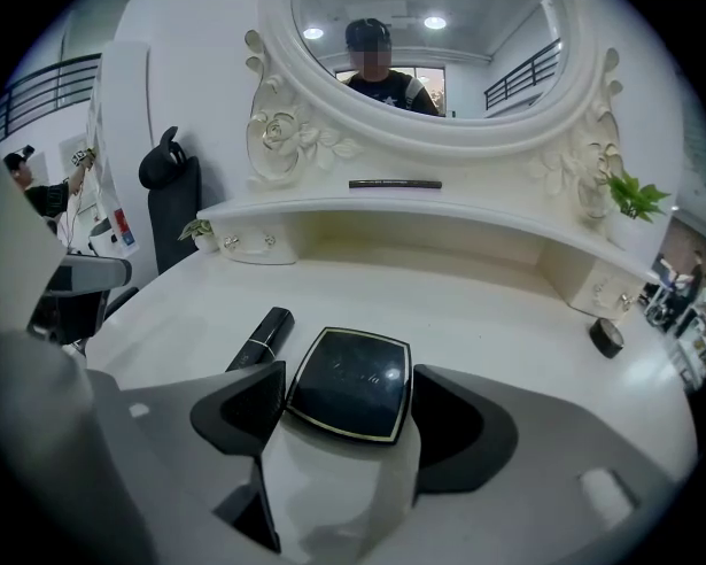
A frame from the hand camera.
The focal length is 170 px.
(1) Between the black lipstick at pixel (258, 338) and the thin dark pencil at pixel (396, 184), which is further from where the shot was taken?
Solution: The thin dark pencil.
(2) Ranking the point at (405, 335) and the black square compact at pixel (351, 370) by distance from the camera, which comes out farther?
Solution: The point at (405, 335).
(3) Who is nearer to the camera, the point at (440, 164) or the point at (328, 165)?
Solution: The point at (440, 164).
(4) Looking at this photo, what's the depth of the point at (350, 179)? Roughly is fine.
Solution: About 25 centimetres.
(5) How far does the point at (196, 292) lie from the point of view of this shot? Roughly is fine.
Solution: About 20 centimetres.
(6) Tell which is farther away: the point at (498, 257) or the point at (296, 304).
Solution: The point at (498, 257).
